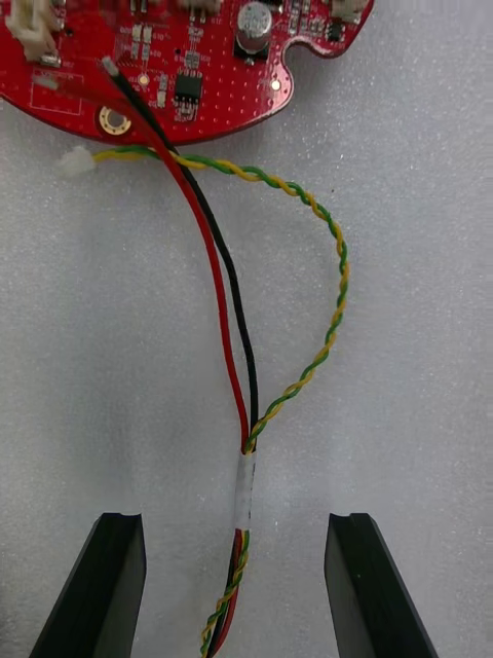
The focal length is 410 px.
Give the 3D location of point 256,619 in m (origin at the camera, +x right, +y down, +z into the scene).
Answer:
(0.006, 0.091, 0.125)

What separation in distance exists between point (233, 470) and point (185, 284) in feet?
0.174

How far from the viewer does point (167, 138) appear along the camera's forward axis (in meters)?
0.077

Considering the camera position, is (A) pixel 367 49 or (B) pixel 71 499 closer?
(A) pixel 367 49

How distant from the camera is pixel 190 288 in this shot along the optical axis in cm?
10.0

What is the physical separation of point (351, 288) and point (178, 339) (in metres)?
0.045

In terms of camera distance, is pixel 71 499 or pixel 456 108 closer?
pixel 456 108

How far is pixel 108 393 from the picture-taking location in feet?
0.347

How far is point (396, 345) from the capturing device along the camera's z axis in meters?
0.105

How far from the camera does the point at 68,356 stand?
103 millimetres

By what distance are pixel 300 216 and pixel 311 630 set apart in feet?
0.414

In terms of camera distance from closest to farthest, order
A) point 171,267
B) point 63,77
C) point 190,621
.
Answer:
point 63,77
point 171,267
point 190,621

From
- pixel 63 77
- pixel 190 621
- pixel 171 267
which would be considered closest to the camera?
pixel 63 77

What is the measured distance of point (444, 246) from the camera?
0.326 feet

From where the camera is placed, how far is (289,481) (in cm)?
11.4

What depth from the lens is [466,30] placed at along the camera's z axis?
0.287ft

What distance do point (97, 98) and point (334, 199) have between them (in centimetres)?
5.5

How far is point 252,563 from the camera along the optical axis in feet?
0.394

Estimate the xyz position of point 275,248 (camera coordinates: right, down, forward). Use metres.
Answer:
(0.009, -0.019, 0.098)

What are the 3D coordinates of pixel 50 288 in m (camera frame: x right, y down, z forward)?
(-0.046, -0.010, 0.099)

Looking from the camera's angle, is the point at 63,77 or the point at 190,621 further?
the point at 190,621

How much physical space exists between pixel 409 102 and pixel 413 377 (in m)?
0.067

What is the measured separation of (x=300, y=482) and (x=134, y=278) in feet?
0.236
